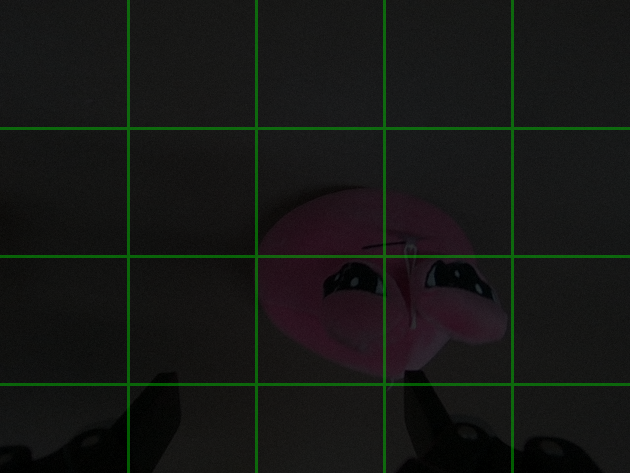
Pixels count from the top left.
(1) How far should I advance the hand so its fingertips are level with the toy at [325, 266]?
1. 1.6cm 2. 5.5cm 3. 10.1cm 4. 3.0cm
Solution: 3
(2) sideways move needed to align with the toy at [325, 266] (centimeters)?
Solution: 1.7cm to the right
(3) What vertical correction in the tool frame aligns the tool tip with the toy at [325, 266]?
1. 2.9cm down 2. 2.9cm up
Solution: 2
